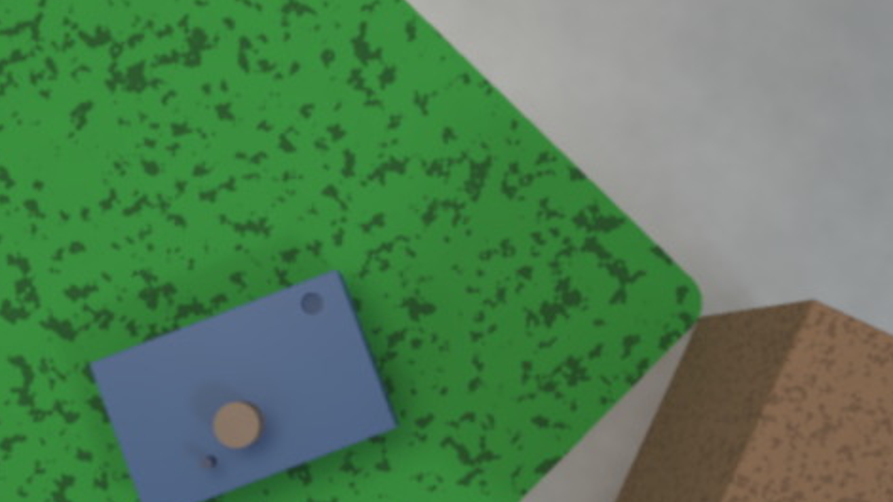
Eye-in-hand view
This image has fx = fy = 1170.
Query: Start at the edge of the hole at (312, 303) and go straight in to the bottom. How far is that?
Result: 0.6 cm
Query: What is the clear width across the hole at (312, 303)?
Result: 1.0 cm
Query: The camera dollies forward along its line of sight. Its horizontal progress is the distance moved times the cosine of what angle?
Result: 85 deg
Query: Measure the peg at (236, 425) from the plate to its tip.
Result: 1.8 cm
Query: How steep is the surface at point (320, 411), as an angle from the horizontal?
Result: 0 deg
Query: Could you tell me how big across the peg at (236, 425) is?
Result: 2.0 cm
